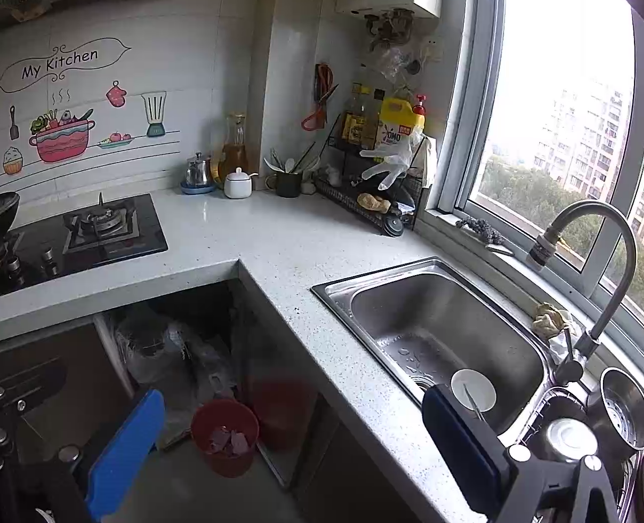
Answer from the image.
distance camera point x=210, y=392
Tell me briefly.
Answer:
It's roughly 87.4 cm from the lens.
distance camera point x=36, y=284
Tell me briefly.
Answer:
It's roughly 42.3 cm from the lens.
distance camera point x=236, y=518
Tell me briefly.
Answer:
It's roughly 71.3 cm from the lens.
distance camera point x=268, y=100
Tell me briefly.
Answer:
It's roughly 81.7 cm from the lens.
